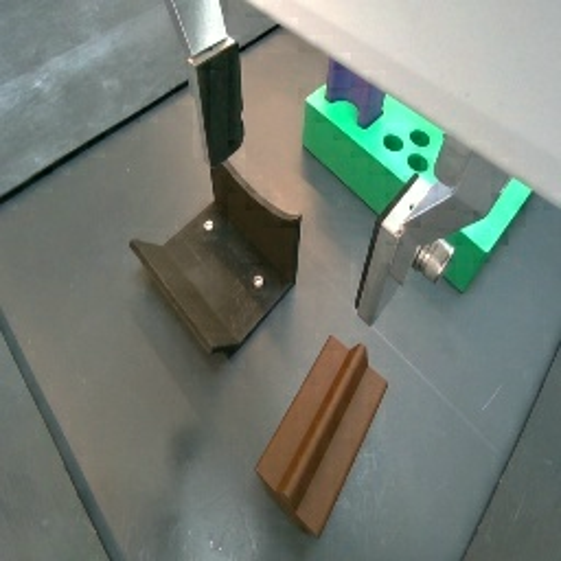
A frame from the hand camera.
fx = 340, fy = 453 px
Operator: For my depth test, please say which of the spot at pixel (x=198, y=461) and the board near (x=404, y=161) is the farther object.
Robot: The board near (x=404, y=161)
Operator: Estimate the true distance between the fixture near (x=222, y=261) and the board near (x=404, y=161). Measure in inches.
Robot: 8.0in
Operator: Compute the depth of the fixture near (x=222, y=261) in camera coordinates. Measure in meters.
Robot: 0.346m
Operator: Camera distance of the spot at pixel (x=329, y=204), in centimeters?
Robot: 39.2cm
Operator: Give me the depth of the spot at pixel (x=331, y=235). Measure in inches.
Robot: 14.7in
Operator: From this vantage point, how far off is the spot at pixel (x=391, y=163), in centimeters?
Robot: 35.0cm
